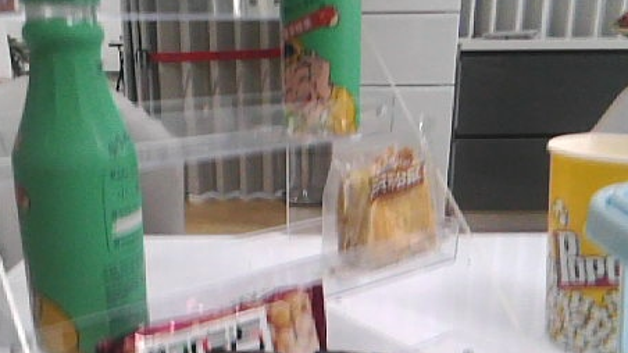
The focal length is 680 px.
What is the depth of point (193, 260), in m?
0.85
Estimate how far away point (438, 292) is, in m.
0.75
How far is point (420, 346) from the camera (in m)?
0.62
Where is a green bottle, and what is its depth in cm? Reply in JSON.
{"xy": [77, 193], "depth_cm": 35.5}
